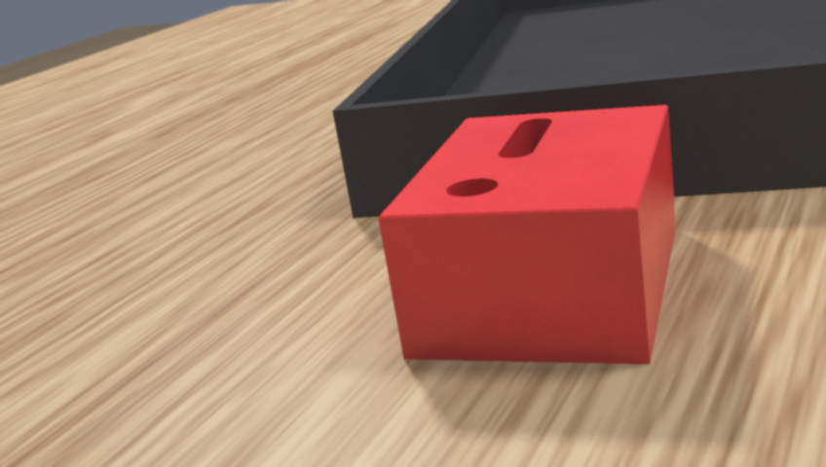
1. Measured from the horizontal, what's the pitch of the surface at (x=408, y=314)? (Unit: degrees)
90
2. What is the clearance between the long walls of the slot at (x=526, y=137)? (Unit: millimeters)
10
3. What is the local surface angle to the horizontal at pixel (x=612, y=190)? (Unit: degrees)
0
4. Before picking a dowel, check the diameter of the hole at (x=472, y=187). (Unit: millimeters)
13
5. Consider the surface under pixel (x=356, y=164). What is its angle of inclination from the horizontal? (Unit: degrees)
90
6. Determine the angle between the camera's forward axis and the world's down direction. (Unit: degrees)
69
